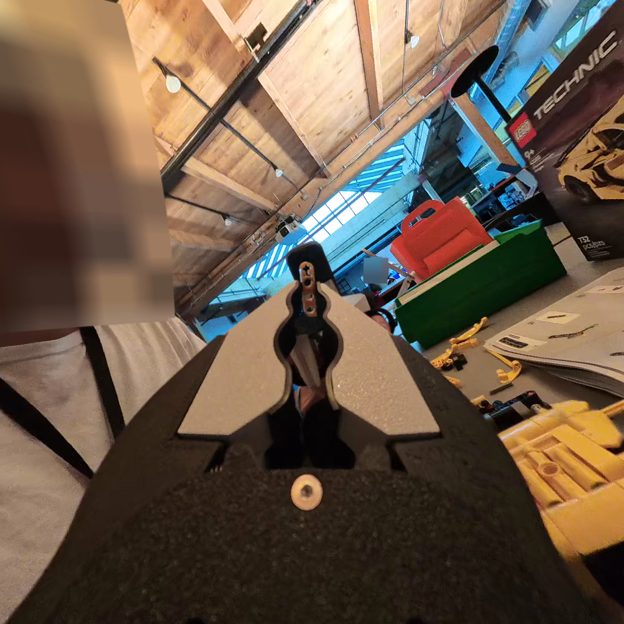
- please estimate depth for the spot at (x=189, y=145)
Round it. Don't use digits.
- Two hundred sixty-six centimetres.
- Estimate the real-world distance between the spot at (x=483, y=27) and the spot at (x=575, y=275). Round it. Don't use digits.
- Six hundred twelve centimetres.
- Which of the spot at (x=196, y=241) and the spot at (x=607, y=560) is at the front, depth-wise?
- The spot at (x=607, y=560).
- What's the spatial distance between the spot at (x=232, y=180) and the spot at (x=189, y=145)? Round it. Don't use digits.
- One hundred forty-eight centimetres.
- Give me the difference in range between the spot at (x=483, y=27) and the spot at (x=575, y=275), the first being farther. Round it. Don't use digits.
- Three hundred sixty-six centimetres.
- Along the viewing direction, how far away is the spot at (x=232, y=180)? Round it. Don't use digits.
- Four hundred ten centimetres.
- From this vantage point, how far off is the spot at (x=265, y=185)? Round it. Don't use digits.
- Four hundred seventy-five centimetres.
